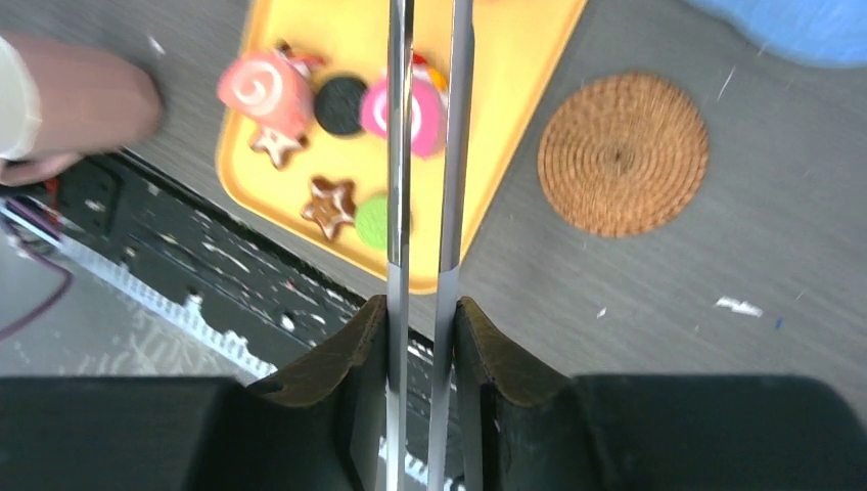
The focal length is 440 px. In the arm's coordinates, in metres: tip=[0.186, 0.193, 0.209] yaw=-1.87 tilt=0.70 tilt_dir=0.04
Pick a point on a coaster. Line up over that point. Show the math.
Coaster: at (624, 138)
Going straight down, the gripper lands at: (492, 220)
Gap right in the image ≈ 0.086 m
Gap up in the image ≈ 0.059 m
Image right, in the arm's axes = (cos(yaw), sin(yaw)) = (cos(-1.87), sin(-1.87)) = (-0.295, -0.956)
Image up, in the arm's axes = (-sin(yaw), cos(yaw)) = (0.956, -0.295)
Move = gap right × image right + gap up × image up = 0.086 × (-0.295, -0.956) + 0.059 × (0.956, -0.295) = (0.031, -0.100) m
Target = tip + move = (0.186, 0.193) + (0.031, -0.100) = (0.217, 0.093) m
Distance to move = √(0.031² + (-0.100)²) = 0.105 m
Lined up to begin with (within 0.02 m)? 0.105 ≥ 0.02, so no
